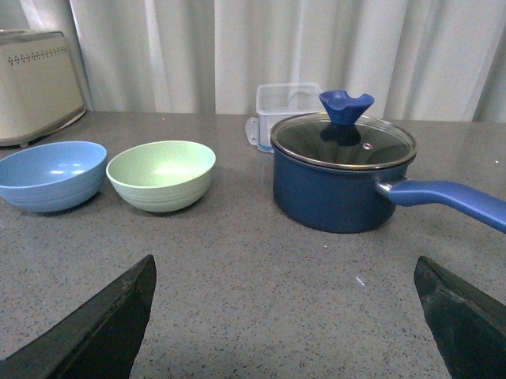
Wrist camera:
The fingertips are 154 millimeters off the table.
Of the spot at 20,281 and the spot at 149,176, the spot at 20,281 is lower.
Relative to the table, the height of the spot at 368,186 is 66 millimeters.
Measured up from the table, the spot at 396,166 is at 85 millimeters.
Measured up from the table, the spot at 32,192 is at 49 millimeters.
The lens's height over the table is 225 millimeters.
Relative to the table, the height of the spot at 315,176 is 71 millimeters.
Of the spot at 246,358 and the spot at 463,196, the spot at 246,358 is lower.
